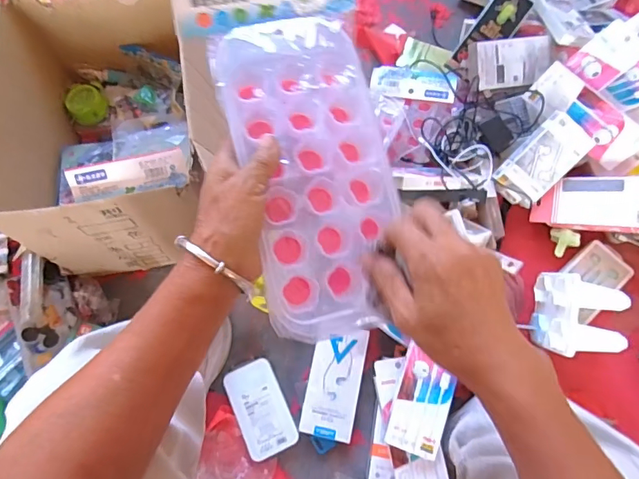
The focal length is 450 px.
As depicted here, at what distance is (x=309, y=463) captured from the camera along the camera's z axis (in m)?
0.716

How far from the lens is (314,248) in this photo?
336 millimetres

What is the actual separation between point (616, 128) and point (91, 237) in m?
0.835

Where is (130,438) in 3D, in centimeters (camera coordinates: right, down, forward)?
(-11.2, 11.7, 26.7)

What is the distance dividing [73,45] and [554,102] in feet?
2.782

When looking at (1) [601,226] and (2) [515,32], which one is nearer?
(1) [601,226]

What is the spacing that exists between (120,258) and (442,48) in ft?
2.405

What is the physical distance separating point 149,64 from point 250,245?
0.647 metres

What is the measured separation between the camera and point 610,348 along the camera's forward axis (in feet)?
2.220

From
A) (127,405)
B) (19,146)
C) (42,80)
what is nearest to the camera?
(127,405)

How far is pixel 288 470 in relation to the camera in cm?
71.4

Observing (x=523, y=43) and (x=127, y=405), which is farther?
(x=523, y=43)

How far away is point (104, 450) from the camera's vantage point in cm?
25.7

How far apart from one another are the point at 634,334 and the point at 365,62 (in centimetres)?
68.5

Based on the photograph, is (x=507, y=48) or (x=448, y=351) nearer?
(x=448, y=351)

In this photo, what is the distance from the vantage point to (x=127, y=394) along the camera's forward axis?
10.61 inches

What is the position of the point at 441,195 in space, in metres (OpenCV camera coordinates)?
(0.197, -0.073, 0.738)

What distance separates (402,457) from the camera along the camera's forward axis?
26.91 inches

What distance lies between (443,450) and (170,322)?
1.777ft

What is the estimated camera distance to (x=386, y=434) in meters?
0.677

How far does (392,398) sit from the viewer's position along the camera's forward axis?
0.695m

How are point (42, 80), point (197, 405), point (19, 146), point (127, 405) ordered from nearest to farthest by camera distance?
point (127, 405)
point (197, 405)
point (19, 146)
point (42, 80)

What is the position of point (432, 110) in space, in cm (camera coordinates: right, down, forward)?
(20.2, -23.2, 80.8)
